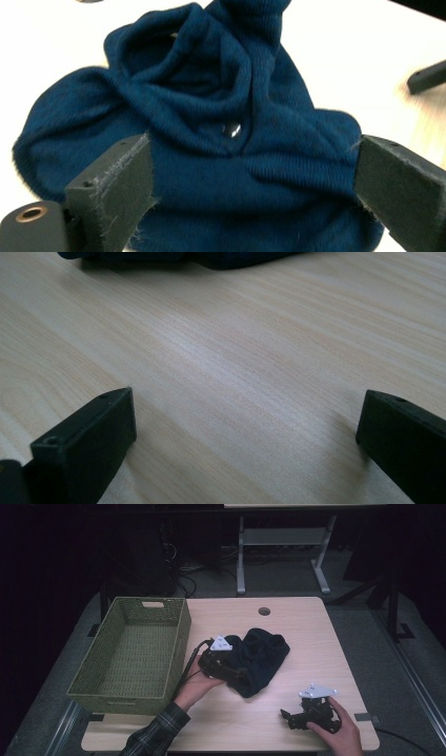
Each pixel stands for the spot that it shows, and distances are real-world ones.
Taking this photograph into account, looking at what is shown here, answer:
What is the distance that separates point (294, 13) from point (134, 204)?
31.5 cm

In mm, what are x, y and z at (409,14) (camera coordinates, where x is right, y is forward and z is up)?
(248, 340, 148)

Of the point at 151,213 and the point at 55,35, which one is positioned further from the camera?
the point at 55,35

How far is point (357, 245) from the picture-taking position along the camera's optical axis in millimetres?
149

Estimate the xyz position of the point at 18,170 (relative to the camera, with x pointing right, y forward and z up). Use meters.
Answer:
(-0.122, 0.156, -0.027)

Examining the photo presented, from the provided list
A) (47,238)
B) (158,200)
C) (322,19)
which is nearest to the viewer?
(47,238)

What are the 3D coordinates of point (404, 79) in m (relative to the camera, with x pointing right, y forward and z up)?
(0.190, 0.266, 0.048)

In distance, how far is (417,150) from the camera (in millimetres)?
215

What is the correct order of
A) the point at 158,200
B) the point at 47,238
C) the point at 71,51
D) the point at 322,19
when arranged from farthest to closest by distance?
1. the point at 322,19
2. the point at 71,51
3. the point at 158,200
4. the point at 47,238

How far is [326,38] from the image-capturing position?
0.30 meters

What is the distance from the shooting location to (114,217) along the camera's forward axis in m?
0.07

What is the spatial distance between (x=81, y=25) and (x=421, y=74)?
0.34m

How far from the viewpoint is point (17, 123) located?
0.21 m

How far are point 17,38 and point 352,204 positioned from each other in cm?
33.3

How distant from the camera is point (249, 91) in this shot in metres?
0.17

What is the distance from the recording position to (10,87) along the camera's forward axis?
0.23 m

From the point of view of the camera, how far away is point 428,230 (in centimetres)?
6.6

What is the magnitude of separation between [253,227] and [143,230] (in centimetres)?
6.6

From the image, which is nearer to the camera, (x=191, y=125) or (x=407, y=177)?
(x=407, y=177)

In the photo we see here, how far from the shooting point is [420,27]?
12.79 inches

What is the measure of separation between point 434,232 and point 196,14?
7.17 inches

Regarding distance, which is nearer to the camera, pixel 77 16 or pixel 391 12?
pixel 77 16

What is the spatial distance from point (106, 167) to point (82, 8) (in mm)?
302
